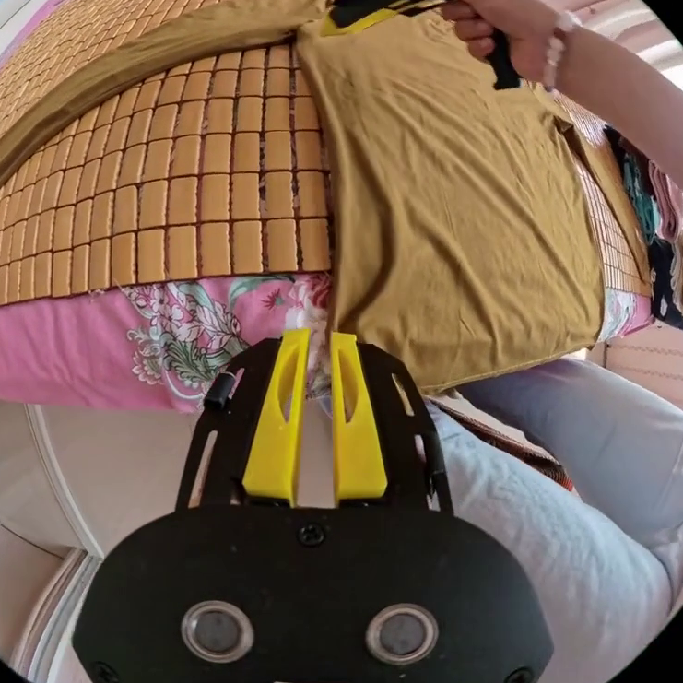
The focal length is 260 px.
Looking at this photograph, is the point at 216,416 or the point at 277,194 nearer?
the point at 216,416

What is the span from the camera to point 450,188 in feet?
0.689

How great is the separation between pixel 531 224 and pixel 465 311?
153 millimetres

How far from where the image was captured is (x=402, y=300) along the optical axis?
0.691ft

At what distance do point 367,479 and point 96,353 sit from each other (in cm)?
23.0

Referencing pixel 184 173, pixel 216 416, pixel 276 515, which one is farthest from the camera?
pixel 184 173

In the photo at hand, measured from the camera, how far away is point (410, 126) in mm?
195

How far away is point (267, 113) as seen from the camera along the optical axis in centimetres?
16.6

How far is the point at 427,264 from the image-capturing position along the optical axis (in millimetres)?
212

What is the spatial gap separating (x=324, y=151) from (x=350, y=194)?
4.6 cm

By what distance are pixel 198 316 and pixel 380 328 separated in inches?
5.63

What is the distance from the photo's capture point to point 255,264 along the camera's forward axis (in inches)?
7.07

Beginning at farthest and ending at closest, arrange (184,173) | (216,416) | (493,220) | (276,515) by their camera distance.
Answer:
1. (493,220)
2. (184,173)
3. (216,416)
4. (276,515)

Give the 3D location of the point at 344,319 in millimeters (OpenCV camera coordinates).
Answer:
(2, -17, 203)

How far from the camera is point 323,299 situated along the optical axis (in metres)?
0.198

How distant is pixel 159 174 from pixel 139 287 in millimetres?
93

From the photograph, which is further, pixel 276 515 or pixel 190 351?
pixel 190 351

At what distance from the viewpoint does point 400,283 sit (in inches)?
8.17

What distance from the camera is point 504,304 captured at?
24.4 cm

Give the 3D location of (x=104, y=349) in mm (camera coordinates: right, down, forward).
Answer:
(-192, 9, 157)

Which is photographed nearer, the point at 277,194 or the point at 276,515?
the point at 276,515

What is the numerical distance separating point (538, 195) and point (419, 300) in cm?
23.9

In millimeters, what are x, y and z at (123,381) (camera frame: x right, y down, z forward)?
(-181, 36, 169)
